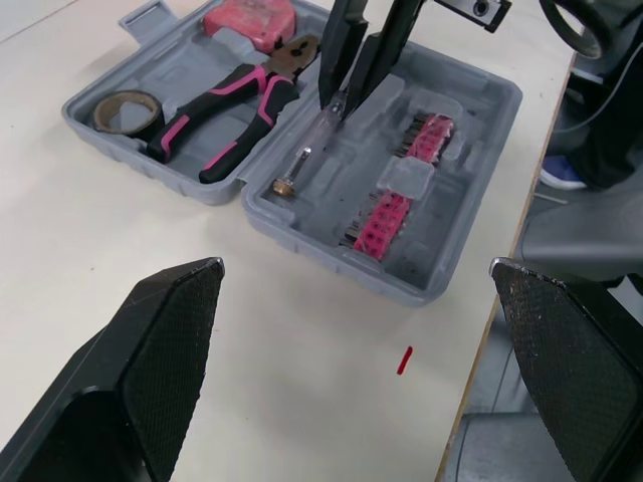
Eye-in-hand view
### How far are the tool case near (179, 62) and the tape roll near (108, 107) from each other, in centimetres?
6.5 centimetres

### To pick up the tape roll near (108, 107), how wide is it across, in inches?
1.7 inches

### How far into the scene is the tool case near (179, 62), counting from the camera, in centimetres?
28.5 centimetres

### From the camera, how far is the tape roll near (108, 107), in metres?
0.250 metres

